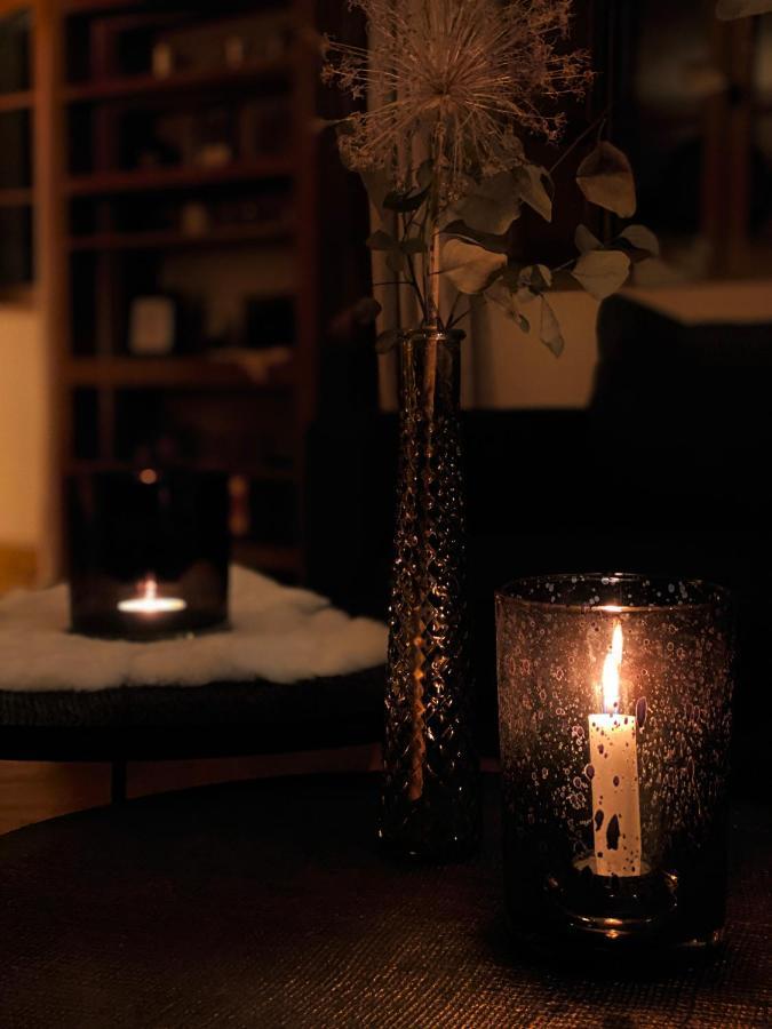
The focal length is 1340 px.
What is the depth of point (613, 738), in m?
0.616
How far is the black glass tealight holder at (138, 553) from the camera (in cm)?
117.3
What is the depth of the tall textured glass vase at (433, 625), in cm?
73.8
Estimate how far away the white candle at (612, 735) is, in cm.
61.4
